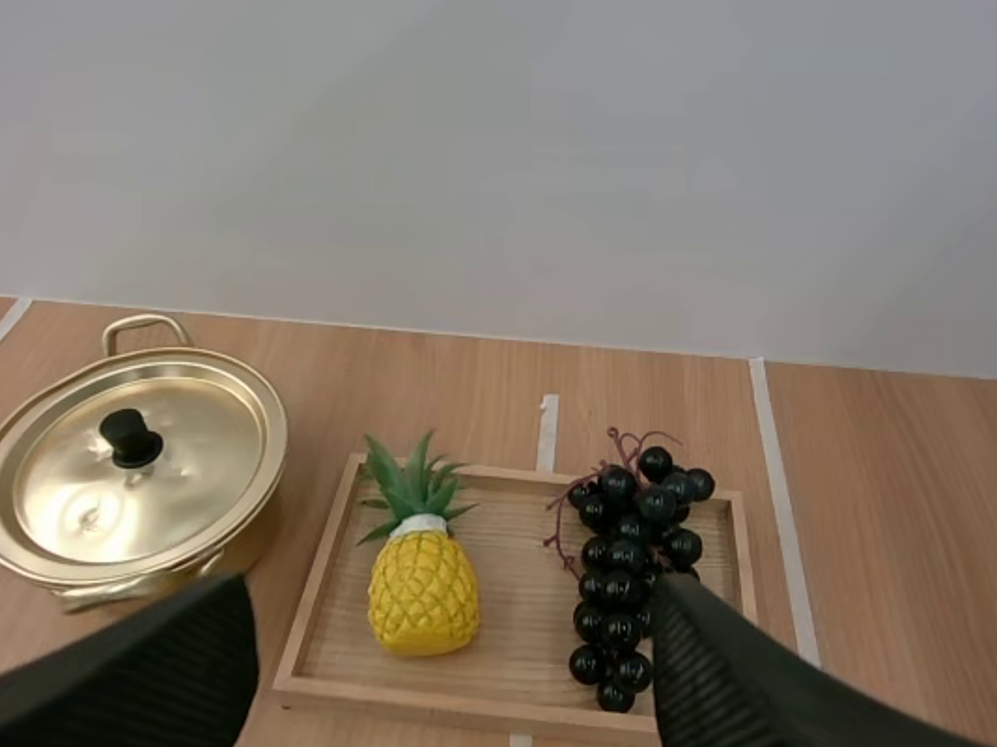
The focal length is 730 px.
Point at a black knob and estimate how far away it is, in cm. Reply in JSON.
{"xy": [139, 447], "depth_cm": 40.4}
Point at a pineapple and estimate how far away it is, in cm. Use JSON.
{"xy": [424, 598], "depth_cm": 37.3}
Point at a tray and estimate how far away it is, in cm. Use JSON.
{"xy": [506, 682], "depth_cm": 40.2}
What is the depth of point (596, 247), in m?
0.527
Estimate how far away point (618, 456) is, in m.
0.522
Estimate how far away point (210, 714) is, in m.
0.102
